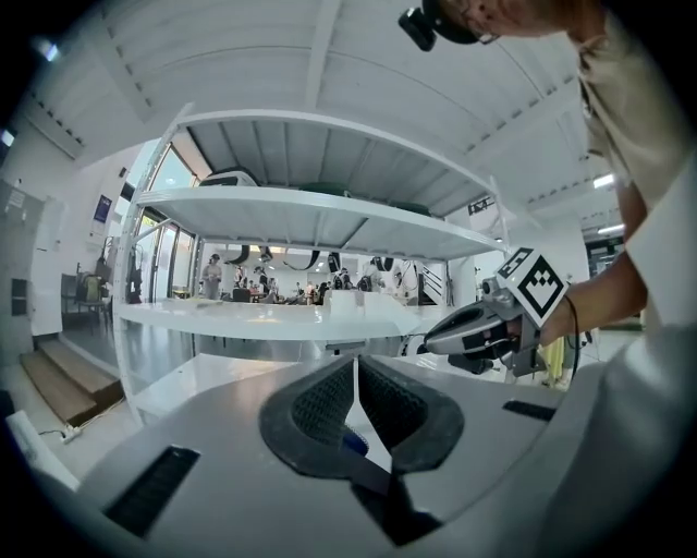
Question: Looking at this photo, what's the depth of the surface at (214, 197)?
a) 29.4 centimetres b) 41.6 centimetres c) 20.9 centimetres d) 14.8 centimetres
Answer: b)

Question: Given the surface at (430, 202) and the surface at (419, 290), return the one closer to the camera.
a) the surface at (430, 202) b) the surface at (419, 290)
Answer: a)

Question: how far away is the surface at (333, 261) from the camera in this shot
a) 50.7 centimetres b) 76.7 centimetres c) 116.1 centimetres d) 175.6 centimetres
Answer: c)

